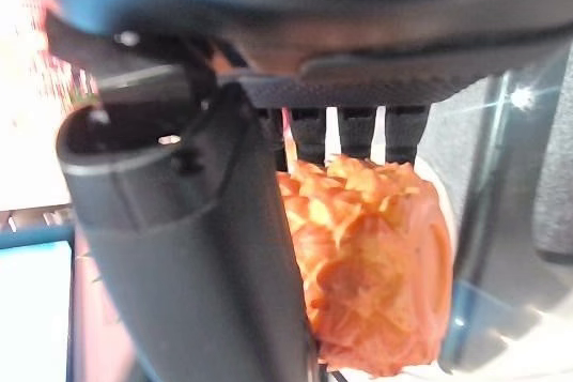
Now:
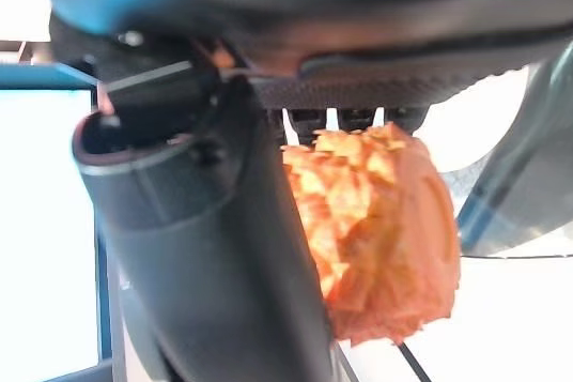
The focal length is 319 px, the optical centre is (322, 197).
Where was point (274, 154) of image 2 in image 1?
on the gripper
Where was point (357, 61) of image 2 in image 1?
on the gripper
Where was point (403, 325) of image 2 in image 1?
moved
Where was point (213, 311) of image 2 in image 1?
moved
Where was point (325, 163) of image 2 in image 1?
moved
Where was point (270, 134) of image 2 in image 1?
on the gripper
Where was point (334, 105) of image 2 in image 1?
on the gripper
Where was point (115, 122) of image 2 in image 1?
on the gripper
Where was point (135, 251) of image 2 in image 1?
on the gripper
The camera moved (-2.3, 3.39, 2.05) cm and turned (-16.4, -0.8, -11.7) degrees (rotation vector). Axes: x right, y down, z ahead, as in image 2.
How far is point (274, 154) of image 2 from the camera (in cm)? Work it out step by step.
In image 1: it moves with the camera, so can't triangulate
Estimated depth: about 6.1 cm
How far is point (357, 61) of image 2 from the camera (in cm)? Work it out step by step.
In image 1: it moves with the camera, so can't triangulate
Estimated depth: about 5.4 cm
